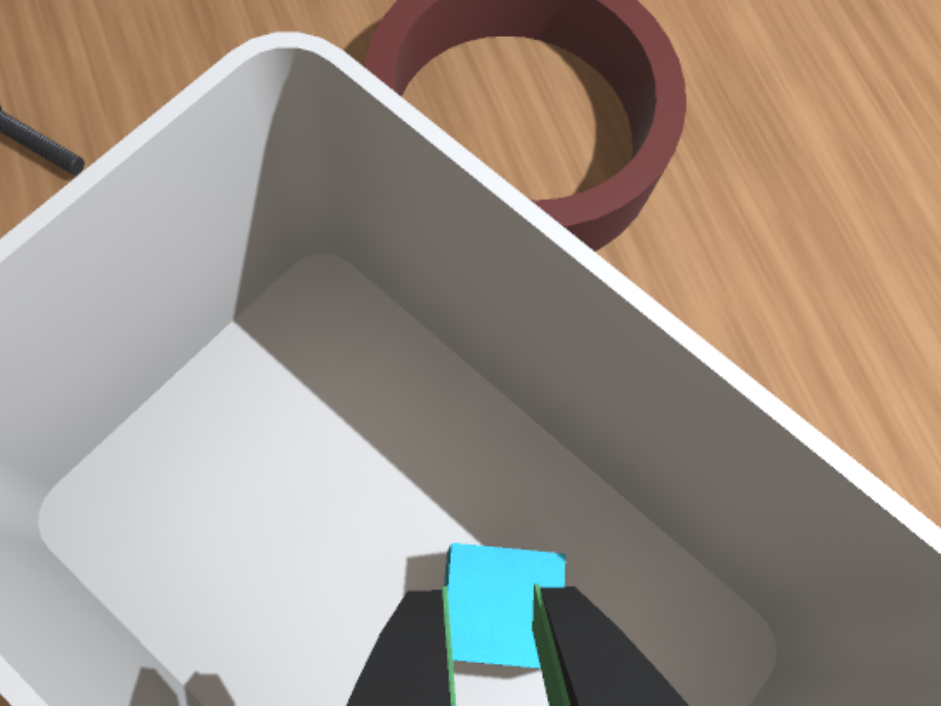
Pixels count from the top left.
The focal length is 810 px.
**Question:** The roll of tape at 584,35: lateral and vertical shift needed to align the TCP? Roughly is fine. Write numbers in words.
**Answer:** five centimetres right, eight centimetres up

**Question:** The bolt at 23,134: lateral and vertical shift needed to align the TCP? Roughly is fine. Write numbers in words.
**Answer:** thirteen centimetres left, five centimetres up

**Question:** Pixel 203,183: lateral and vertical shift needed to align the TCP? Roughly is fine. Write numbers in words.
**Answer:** five centimetres left, five centimetres up

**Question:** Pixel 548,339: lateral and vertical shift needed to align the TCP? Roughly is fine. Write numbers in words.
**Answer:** two centimetres right, two centimetres up

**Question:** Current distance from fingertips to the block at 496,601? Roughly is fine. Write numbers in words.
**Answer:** eight centimetres

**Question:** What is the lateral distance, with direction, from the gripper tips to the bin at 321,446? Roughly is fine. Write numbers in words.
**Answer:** four centimetres left

